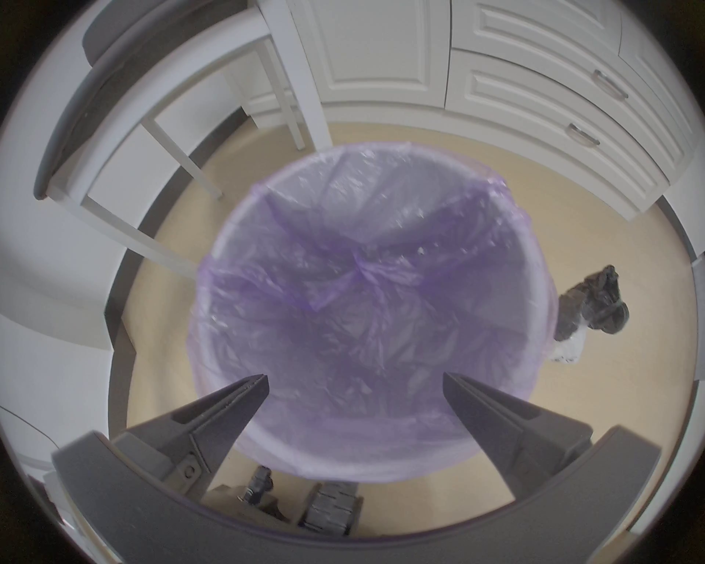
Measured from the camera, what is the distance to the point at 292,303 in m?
0.179

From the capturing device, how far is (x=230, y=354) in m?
0.111

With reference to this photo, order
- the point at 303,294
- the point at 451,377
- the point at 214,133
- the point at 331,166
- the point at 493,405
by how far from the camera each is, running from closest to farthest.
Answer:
the point at 493,405
the point at 451,377
the point at 331,166
the point at 303,294
the point at 214,133

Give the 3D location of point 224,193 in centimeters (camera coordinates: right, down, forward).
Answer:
(-44.1, -30.8, 54.7)

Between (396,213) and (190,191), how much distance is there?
962 mm

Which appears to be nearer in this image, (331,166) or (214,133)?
(331,166)

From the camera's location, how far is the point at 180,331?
404 millimetres

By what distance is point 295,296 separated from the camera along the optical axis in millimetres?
183

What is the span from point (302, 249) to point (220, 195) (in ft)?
1.968

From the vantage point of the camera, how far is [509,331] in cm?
8.7

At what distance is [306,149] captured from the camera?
53.7cm

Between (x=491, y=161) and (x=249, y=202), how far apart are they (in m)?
0.603

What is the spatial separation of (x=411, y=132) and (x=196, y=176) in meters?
0.683

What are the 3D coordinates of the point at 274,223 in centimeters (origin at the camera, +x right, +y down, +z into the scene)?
(-7.0, -5.3, 15.9)

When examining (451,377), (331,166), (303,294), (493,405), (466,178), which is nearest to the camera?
(493,405)

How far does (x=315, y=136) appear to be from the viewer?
8.43 inches

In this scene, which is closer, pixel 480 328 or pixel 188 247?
pixel 480 328

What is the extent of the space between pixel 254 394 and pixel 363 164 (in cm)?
16.7

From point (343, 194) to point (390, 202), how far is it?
40 millimetres

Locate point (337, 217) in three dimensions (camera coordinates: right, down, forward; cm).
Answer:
(-1.3, -5.8, 16.5)

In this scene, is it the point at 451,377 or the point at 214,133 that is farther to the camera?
the point at 214,133

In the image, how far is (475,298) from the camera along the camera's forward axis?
12.3cm

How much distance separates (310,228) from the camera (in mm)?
171
